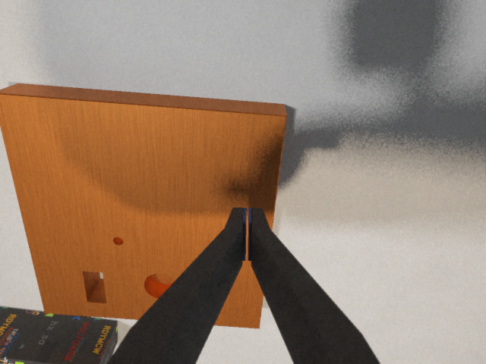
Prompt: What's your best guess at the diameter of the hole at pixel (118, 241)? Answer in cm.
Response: 0.5

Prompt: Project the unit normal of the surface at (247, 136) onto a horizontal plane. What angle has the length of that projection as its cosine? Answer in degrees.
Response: 90

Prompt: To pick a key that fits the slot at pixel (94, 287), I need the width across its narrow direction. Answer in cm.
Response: 1.1

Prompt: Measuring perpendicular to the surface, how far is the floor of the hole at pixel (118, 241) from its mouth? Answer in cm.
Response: 0.5

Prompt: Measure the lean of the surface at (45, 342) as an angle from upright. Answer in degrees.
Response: 0

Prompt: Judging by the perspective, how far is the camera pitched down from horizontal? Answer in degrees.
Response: 63

